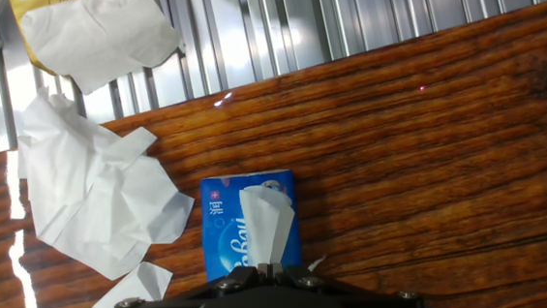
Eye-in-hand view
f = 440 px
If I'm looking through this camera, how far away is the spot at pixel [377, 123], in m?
About 0.478 m.

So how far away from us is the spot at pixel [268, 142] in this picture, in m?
About 0.478 m.

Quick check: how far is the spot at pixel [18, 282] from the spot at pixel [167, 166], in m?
About 0.199 m.

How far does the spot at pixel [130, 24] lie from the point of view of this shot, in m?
About 0.433 m.

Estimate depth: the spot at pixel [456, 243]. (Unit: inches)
About 18.5 in.

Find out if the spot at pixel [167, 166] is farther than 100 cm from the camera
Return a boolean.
False

